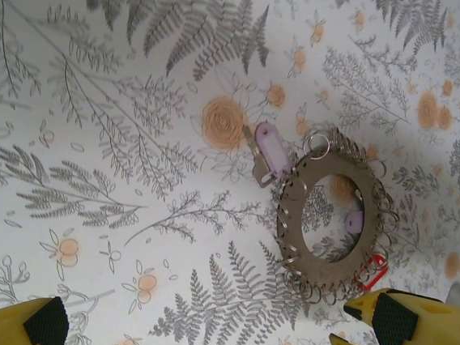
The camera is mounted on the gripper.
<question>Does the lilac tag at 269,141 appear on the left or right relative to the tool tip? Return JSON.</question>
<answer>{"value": "right"}</answer>
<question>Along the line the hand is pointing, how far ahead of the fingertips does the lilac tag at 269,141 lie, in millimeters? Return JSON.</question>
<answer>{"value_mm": 183}</answer>
